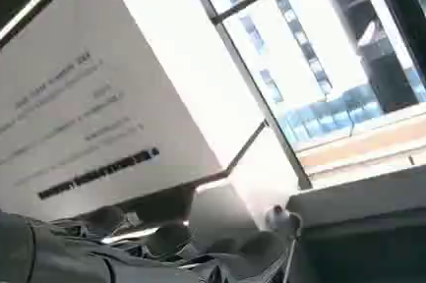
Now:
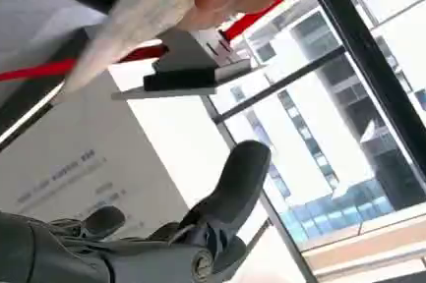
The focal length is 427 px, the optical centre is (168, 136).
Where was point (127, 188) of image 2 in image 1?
[125, 90]
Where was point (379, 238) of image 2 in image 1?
[369, 139]
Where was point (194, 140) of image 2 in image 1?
[191, 41]
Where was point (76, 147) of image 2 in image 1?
[70, 50]
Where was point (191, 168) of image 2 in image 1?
[189, 71]
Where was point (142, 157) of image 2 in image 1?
[139, 59]
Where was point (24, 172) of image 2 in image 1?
[18, 77]
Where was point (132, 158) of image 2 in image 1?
[129, 61]
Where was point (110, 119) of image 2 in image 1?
[104, 18]
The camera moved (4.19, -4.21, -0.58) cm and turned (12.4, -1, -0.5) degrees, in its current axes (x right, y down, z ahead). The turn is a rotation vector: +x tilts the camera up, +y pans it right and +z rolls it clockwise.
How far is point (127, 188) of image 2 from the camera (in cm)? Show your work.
Same point in image 1: (125, 90)
Lens distortion: small
Without the rotation = (125, 90) rotated by (-12.4, 1, 0.5) degrees = (133, 182)
Disparity in x = 133 − 127 = 6 px, too small to triangulate
Depth ≈ 372.3 cm
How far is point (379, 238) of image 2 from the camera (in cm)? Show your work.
Same point in image 1: (369, 139)
Lens distortion: small
Without the rotation = (369, 139) rotated by (-12.4, 1, 0.5) degrees = (383, 235)
Disparity in x = 383 − 379 = 4 px, too small to triangulate
Depth ≈ 386.4 cm
